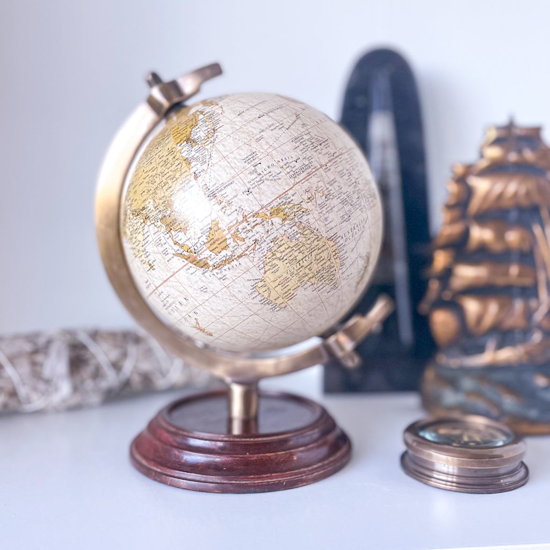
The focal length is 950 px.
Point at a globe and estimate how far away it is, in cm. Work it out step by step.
Location: (250, 223)
Opposite edges: (151, 135), (351, 306)
Size in the image = sqrt((351 - 151)**2 + (306 - 135)**2) = 263 px
Actual size ~ 12.2 cm
Distance = focal length * actual size / size in the image = 950 * 12.2 / 263 = 44.1 cm
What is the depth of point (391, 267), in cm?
60.3
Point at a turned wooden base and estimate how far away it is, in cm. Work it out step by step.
Location: (246, 454)
Opposite edges: (130, 449), (349, 443)
Size in the image = sqrt((349 - 130)**2 + (449 - 443)**2) = 219 px
Actual size ~ 10.7 cm
Distance = focal length * actual size / size in the image = 950 * 10.7 / 219 = 46.4 cm
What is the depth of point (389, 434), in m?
0.526
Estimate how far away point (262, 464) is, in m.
0.452
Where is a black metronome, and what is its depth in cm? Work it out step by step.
Location: (404, 222)
Opposite edges: (390, 51), (390, 390)
Size in the image = 390 - 51 = 339 px
Actual size ~ 21.5 cm
Distance = focal length * actual size / size in the image = 950 * 21.5 / 339 = 60.3 cm
